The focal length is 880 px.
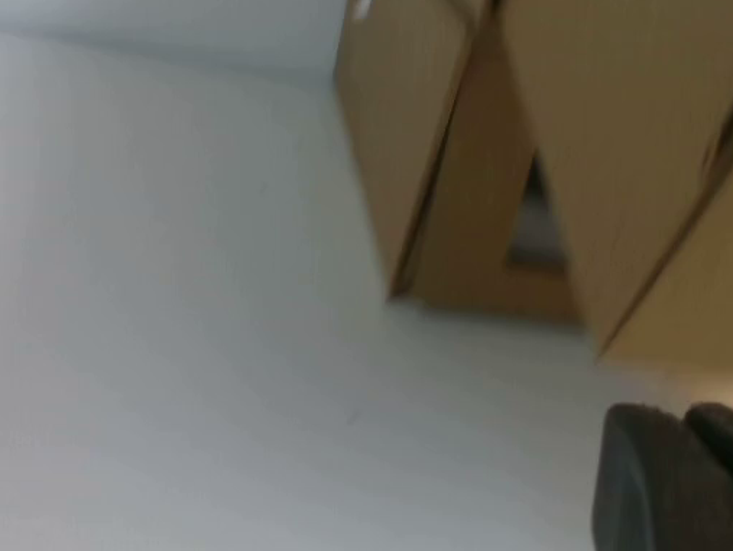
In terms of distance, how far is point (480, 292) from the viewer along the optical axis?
48.2 cm

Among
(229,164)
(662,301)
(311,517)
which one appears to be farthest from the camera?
(229,164)

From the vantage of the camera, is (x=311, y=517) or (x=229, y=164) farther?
(x=229, y=164)

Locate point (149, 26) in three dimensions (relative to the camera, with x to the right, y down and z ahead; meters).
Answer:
(-0.180, -0.207, 0.730)

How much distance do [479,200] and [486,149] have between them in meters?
0.03

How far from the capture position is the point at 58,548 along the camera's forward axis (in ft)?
0.96

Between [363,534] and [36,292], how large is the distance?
0.20 metres

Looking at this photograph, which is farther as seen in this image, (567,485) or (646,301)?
(567,485)

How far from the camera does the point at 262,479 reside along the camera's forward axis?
1.125 feet

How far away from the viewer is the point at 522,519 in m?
0.36

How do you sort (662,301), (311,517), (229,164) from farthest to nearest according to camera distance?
(229,164)
(311,517)
(662,301)

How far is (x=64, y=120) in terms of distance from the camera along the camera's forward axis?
1.920 ft

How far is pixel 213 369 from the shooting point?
394mm

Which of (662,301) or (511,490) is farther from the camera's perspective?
(511,490)

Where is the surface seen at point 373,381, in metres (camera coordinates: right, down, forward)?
(0.003, 0.050, 0.415)

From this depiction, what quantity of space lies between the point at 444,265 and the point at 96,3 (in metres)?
0.42

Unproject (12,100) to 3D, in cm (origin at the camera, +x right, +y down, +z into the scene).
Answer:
(-24.0, -11.9, 59.5)

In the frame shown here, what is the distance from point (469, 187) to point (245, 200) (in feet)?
0.53

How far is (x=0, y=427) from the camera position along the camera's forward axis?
0.33 metres

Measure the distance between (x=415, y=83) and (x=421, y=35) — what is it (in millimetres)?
26

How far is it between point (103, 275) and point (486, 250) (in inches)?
7.80

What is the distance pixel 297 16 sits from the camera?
74.3 centimetres

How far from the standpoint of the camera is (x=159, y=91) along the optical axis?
2.193ft
